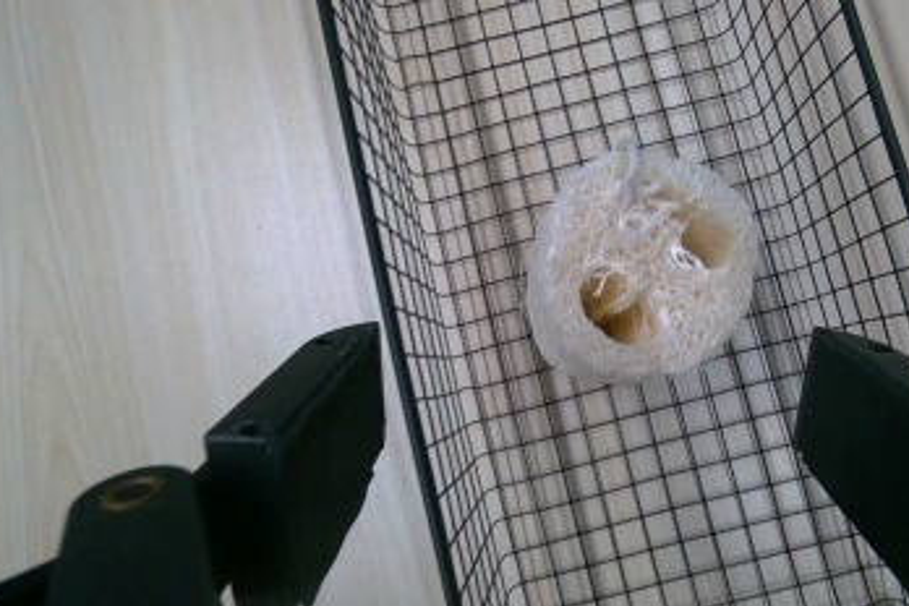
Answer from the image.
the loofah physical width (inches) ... 2.3
